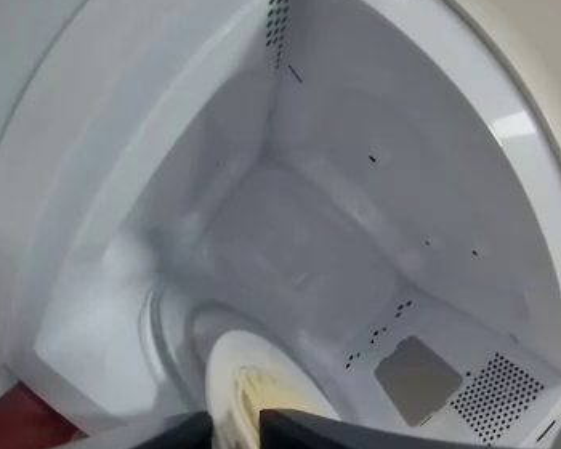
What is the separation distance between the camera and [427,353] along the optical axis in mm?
227

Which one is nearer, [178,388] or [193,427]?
[193,427]

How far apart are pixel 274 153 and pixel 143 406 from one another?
27.6 cm

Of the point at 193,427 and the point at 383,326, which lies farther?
the point at 383,326

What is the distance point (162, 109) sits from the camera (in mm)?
68

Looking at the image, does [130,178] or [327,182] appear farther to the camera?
[327,182]

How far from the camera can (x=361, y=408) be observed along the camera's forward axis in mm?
223

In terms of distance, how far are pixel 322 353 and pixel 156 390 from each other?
0.957 feet

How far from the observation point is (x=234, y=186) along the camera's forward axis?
0.30 m

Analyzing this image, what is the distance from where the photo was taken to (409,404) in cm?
18.7

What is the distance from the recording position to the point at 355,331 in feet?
1.11

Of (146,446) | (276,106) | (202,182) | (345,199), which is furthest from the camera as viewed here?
(345,199)

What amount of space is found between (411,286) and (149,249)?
33.0 cm

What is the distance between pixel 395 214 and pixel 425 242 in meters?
0.04

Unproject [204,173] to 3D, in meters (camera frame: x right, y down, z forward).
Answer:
(-0.072, -0.051, 0.231)

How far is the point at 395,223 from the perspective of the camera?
0.26m

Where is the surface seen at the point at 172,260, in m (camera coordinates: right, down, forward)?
(-0.109, 0.033, 0.228)

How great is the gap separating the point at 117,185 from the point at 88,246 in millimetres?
25

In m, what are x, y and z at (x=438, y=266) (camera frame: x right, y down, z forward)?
(0.173, 0.038, 0.249)

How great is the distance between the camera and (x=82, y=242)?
0.07m

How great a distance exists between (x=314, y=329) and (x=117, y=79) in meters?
0.35

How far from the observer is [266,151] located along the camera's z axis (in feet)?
0.97

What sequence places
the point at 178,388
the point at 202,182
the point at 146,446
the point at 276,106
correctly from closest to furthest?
the point at 146,446 < the point at 178,388 < the point at 276,106 < the point at 202,182
